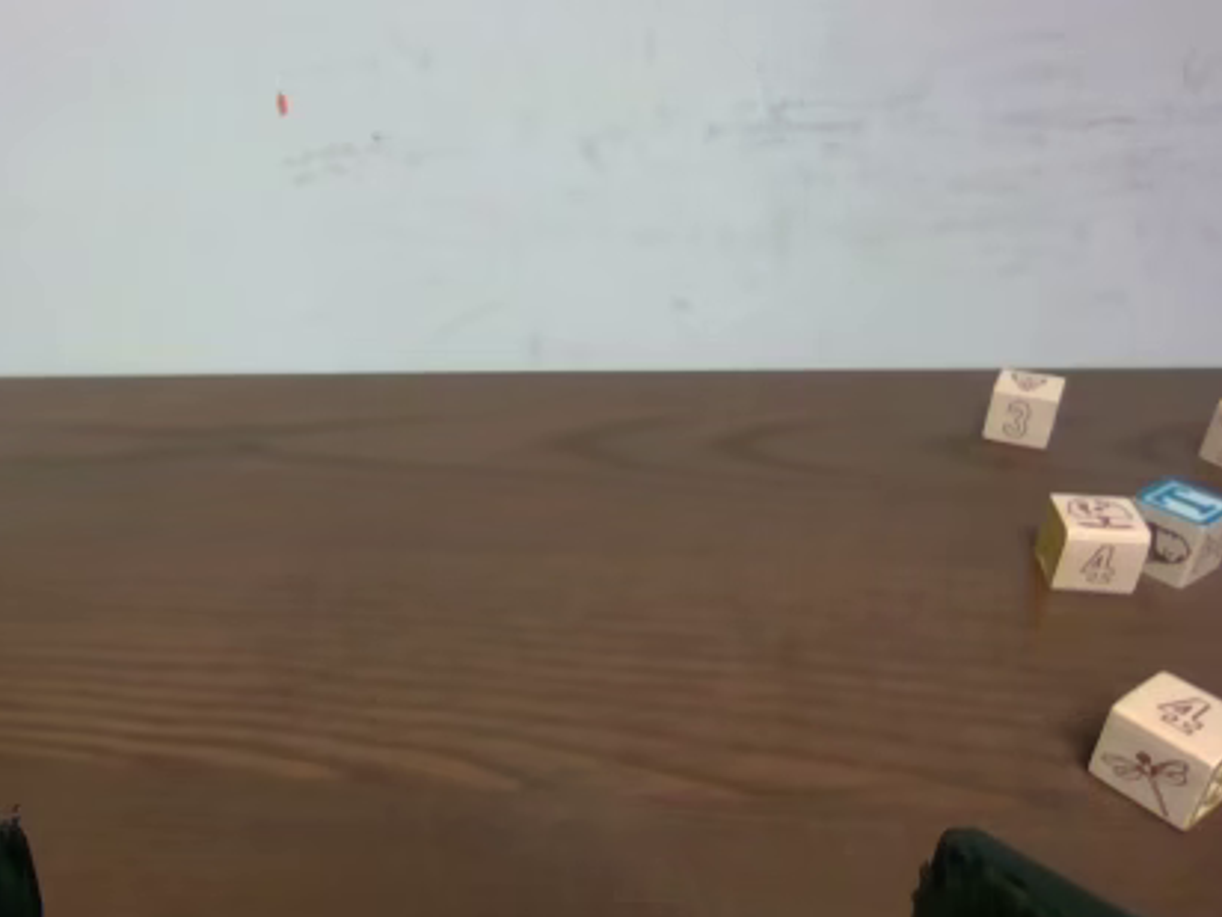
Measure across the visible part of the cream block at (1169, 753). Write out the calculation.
True span ≈ 3.9 cm
Opposite edges: (1141, 806), (1202, 693)
Apparent span = √((1202 - 1141)² + (806 - 693)²) = 128 px
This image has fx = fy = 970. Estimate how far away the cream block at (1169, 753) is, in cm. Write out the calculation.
Depth = focal length × true span / apparent span = 970 × 3.9 / 128 = 29.6 cm
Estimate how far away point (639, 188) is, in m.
0.546
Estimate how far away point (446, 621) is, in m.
0.402
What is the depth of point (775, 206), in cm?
54.2
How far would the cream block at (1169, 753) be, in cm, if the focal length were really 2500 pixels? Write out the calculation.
Depth = focal length × true span / apparent span = 2500 × 3.9 / 128 = 76.2 cm
